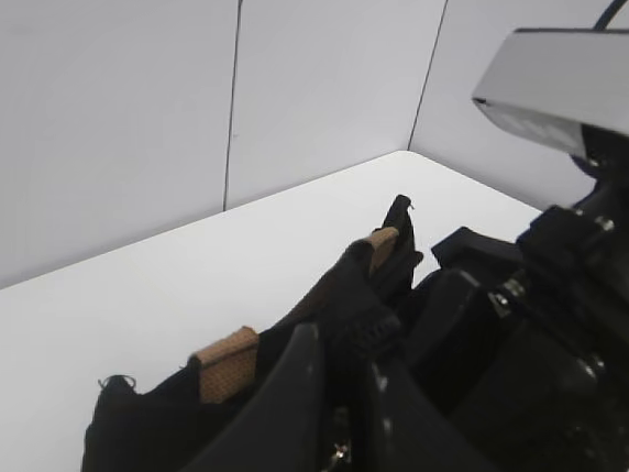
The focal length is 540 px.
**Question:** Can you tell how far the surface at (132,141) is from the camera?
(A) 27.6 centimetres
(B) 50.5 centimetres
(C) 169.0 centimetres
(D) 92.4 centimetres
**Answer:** B

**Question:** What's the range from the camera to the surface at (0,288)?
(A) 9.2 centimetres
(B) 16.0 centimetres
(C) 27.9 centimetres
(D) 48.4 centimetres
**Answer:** D

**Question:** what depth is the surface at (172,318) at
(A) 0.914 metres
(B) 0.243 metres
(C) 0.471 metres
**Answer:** C

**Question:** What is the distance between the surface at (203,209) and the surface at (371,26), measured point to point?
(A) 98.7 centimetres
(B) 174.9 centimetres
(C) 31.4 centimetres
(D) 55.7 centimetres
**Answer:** C

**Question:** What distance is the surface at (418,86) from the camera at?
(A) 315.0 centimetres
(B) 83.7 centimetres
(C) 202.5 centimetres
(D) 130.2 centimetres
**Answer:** B

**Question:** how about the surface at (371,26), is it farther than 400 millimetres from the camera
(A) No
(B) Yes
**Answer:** B

